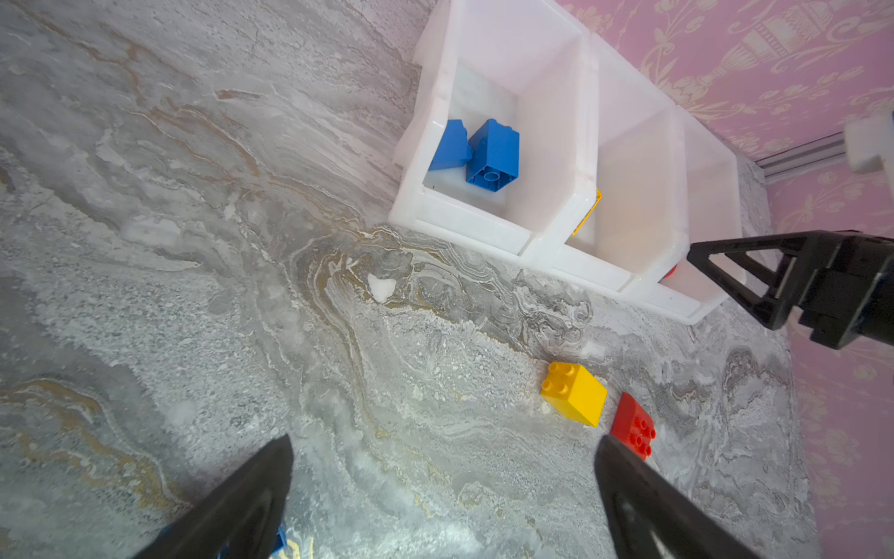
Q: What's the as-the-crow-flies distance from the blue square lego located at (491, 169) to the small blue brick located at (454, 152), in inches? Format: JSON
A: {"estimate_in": 1.3}
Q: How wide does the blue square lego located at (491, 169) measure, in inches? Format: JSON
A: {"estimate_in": 1.5}
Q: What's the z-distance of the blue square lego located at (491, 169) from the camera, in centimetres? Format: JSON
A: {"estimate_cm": 25.4}
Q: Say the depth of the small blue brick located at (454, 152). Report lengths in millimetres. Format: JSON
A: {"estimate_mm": 248}
